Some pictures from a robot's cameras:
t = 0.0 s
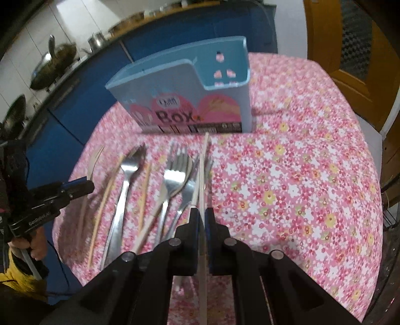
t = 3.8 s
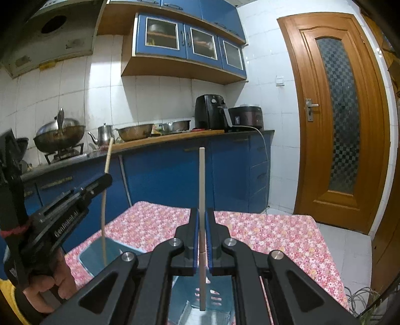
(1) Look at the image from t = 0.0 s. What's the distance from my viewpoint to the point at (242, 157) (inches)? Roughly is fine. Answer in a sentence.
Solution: That's 7 inches.
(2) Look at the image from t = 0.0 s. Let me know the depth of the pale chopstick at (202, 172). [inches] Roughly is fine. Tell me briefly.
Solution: Close to 6 inches.
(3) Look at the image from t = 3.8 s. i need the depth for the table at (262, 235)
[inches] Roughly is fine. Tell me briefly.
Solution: Approximately 12 inches.
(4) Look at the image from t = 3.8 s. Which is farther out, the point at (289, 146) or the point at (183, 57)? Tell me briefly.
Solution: The point at (289, 146).
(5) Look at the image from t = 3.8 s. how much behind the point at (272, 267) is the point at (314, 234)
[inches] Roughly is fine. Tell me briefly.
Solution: Roughly 8 inches.
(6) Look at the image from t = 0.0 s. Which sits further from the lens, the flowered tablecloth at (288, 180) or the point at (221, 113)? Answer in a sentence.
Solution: It's the point at (221, 113).
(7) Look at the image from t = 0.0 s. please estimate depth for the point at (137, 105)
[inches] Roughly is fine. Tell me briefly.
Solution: Depth: 7 inches.
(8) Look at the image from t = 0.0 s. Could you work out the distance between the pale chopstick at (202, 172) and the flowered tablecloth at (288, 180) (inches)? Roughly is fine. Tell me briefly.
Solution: Best guess: 4 inches.
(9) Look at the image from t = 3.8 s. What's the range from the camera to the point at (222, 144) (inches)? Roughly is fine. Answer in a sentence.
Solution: I'd estimate 35 inches.
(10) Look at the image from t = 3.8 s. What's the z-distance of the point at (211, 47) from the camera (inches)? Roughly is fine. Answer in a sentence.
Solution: That's 37 inches.
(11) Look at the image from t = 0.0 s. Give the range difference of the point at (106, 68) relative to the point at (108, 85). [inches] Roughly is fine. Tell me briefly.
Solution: Looks like 9 inches.
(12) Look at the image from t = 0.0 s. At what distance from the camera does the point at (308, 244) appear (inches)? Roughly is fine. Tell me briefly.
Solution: Maybe 4 inches.
